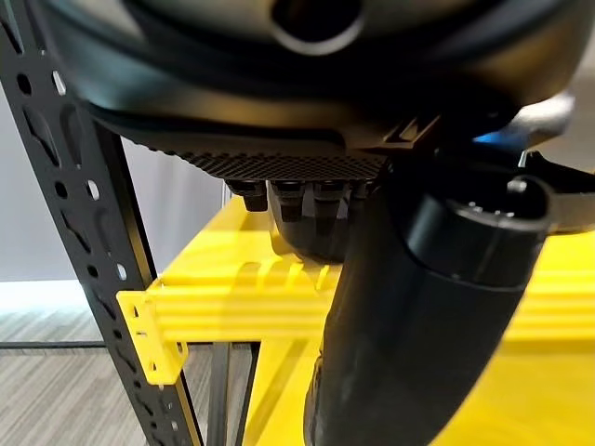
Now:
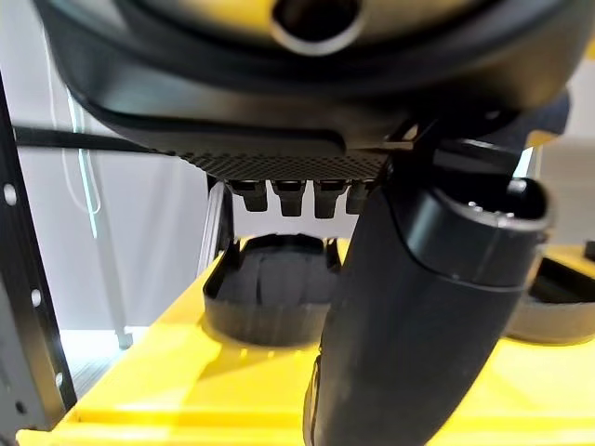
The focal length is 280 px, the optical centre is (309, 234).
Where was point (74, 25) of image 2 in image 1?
on the gripper
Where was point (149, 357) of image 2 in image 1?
[206, 247]
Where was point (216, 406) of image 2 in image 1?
[272, 271]
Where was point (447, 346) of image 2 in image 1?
on the gripper
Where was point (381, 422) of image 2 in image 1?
on the gripper
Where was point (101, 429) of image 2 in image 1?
[182, 289]
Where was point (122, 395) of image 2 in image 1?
[193, 267]
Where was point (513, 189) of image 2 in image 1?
on the gripper
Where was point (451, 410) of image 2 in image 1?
on the gripper
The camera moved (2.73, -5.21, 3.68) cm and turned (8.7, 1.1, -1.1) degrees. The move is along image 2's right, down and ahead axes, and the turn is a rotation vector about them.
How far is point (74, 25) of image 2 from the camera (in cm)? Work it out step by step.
Match in image 1: it moves with the camera, so can't triangulate
Depth: about 4.1 cm
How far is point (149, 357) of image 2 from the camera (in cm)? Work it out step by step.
Match in image 1: (206, 247)
Lens distortion: small
Without the rotation = (206, 247) rotated by (-8.7, -1.1, 1.1) degrees = (197, 288)
Shift in y = 288 - 357 = -69 px
Pixels from centre = 288 - 234 = 54 px
Depth = (focal length * move down - pixels from centre * move ahead) / shift = (280 * (-5.21) - 54 * 3.68) / (-69) = (-1458.8 - 198.72) / (-69) = -1657.52 / (-69) = 24.0 cm
